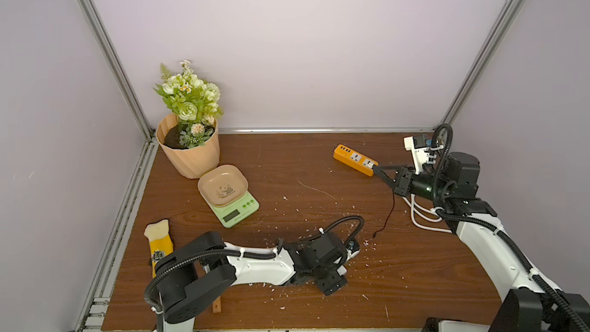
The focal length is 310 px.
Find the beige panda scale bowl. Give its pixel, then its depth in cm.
(223, 184), 102.9 cm
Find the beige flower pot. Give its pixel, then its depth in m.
(203, 161), 0.992 m
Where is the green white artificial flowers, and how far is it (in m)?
(195, 102), 0.940 m
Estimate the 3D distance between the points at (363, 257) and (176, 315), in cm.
60.2
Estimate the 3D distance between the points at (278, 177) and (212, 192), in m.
0.24
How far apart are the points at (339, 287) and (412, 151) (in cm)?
37.7
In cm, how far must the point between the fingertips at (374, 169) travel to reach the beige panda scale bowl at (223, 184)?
49.4
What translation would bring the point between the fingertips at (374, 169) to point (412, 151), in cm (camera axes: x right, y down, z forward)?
6.6, -4.3, -7.3
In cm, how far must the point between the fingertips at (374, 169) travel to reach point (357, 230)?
16.8
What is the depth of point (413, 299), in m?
0.83
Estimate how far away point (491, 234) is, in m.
0.53
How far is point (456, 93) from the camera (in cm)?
112.1
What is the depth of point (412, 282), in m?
0.86
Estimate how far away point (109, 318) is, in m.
0.82
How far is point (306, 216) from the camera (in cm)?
99.4
